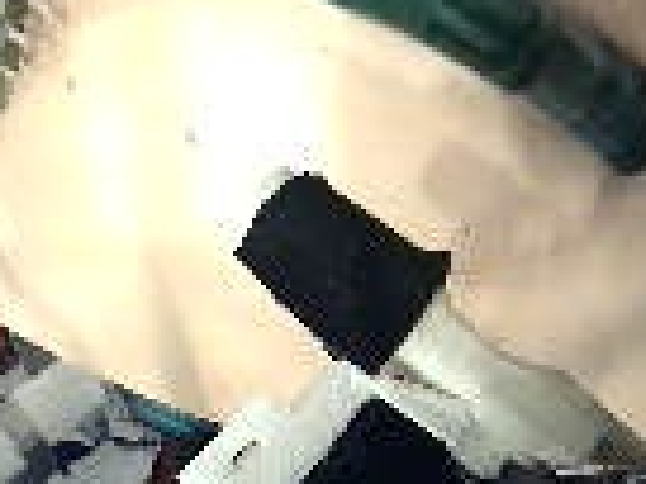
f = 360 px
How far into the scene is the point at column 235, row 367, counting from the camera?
0.234 m

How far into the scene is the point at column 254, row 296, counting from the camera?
0.197 m

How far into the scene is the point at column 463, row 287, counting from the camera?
0.157 m

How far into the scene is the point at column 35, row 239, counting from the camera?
0.267 m

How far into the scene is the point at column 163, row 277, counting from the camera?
0.217 m

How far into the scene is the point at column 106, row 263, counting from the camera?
0.235 m

